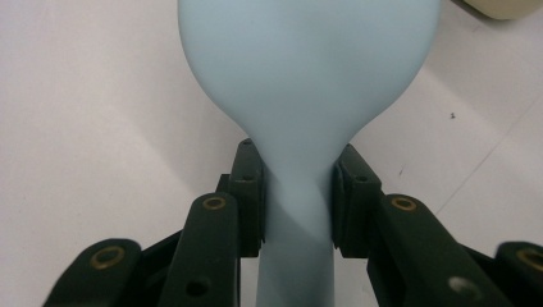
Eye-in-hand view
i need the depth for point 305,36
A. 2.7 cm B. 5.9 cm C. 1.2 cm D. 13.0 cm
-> B
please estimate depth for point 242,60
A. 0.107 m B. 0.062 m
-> B
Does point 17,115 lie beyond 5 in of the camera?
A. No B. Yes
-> B
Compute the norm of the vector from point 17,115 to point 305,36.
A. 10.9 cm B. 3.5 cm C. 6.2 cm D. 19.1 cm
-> D
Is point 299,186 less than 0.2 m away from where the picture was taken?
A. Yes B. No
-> A
